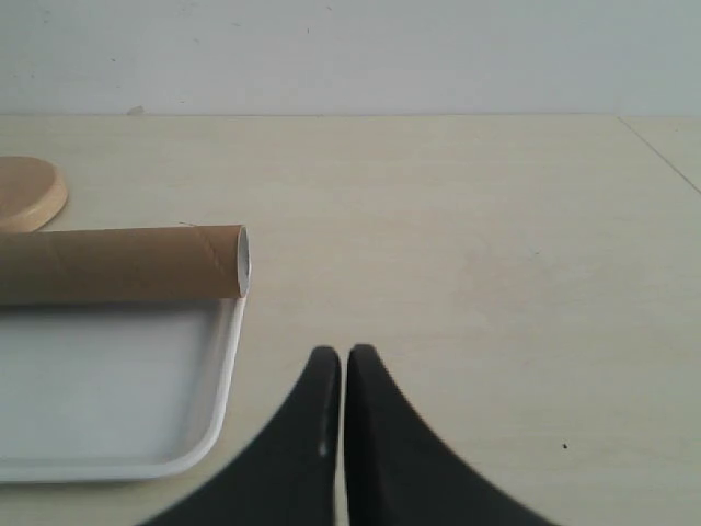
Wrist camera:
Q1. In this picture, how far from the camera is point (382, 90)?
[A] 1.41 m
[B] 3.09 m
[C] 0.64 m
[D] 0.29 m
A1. C

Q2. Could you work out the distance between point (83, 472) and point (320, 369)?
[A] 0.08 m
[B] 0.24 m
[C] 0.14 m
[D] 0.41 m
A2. B

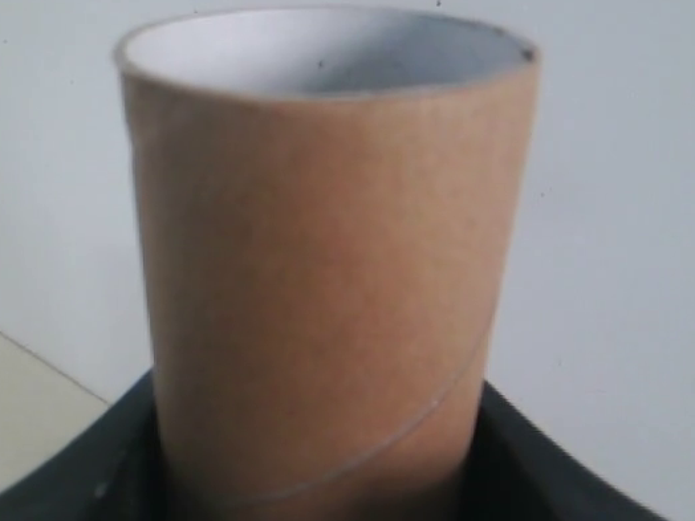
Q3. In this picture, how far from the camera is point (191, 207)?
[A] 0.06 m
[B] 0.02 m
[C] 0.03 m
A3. A

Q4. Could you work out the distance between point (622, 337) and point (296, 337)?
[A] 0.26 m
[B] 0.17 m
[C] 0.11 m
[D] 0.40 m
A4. A

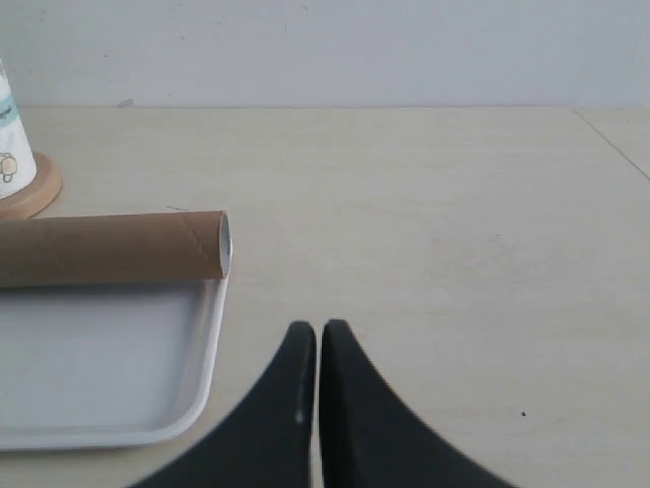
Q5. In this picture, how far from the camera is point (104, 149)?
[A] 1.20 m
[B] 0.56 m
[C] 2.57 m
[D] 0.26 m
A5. B

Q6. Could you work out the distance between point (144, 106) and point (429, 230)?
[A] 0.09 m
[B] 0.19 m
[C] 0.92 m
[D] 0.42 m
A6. D

